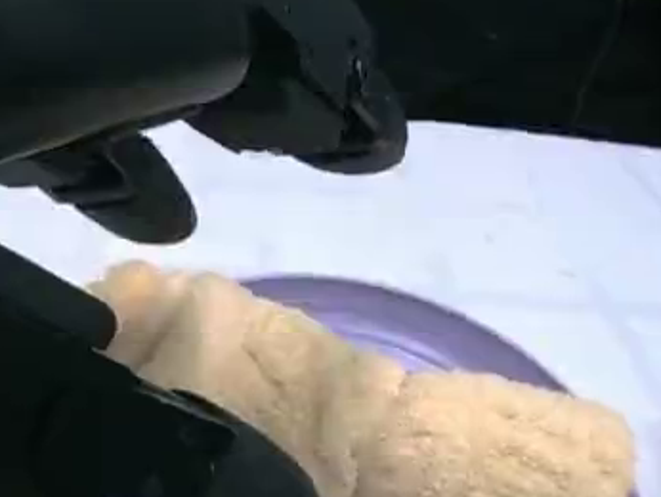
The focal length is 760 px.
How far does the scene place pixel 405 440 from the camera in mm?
215

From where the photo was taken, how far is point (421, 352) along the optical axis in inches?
12.65

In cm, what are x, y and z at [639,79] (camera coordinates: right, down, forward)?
(31.1, -17.2, 79.7)

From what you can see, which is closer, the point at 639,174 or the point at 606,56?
the point at 639,174

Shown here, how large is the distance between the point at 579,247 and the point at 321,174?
15.9cm

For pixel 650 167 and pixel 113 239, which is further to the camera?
pixel 650 167

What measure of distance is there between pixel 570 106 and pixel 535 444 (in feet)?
2.132

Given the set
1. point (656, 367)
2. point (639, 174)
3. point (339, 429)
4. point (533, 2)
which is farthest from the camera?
point (533, 2)

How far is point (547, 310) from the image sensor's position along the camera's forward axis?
1.285 ft

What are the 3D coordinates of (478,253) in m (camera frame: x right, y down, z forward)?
(0.081, 0.003, 0.429)

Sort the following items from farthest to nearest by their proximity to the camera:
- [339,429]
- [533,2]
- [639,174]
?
[533,2], [639,174], [339,429]

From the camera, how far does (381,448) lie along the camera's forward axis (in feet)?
0.708

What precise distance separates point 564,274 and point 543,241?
32mm

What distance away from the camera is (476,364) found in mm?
316

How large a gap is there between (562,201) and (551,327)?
0.142m

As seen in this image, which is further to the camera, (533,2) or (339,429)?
(533,2)

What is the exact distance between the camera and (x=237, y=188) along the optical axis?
447mm

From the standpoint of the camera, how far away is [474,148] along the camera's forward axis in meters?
0.549

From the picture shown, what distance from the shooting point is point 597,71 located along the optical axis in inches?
31.12

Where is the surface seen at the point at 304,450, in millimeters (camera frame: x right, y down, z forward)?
(-8, 58, 215)

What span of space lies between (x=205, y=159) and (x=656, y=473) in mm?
303

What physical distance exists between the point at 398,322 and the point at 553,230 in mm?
176

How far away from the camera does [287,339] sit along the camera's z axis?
0.227 meters
